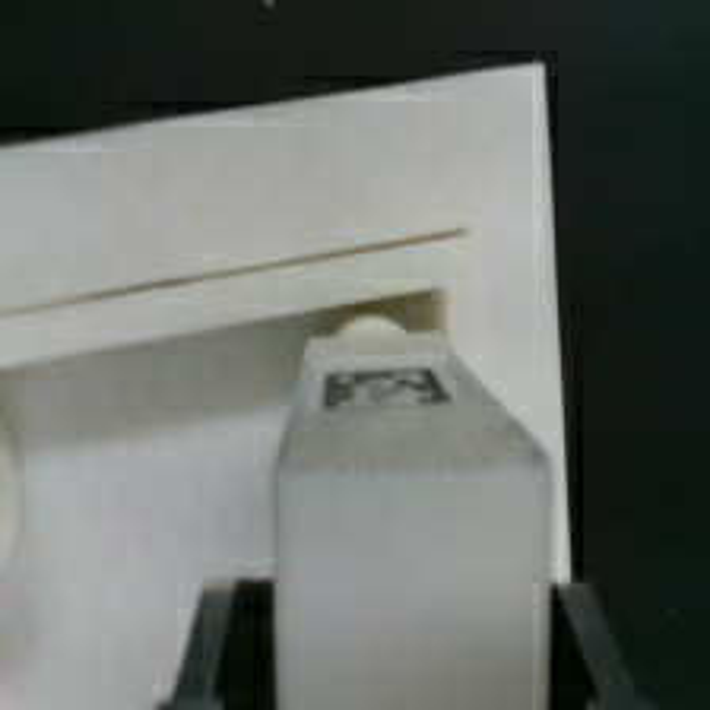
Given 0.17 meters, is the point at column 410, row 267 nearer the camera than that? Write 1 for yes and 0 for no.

1

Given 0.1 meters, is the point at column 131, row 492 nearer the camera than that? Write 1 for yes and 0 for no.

0

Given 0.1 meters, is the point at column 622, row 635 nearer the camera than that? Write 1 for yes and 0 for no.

0

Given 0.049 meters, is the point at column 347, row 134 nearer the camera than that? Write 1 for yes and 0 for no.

0

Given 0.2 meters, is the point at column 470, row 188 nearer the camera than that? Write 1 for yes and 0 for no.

1

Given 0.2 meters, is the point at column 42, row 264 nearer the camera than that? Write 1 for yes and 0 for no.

1

